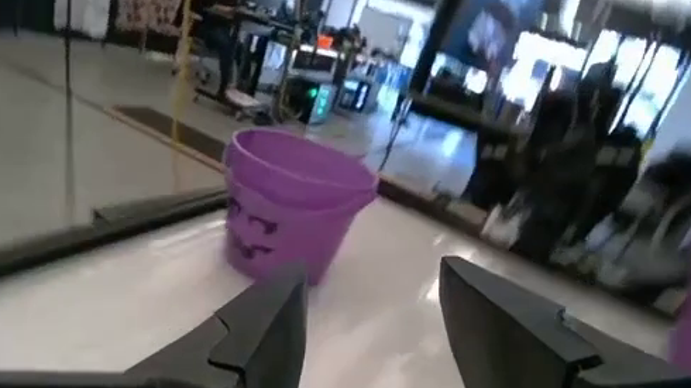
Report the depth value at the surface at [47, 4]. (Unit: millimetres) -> 4207 millimetres
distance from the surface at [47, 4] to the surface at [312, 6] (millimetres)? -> 2487 millimetres
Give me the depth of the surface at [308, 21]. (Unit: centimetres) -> 440.1 centimetres
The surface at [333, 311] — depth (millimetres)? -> 409 millimetres
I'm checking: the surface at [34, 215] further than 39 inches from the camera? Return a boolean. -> true
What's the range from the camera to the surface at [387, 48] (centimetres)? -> 444.3 centimetres
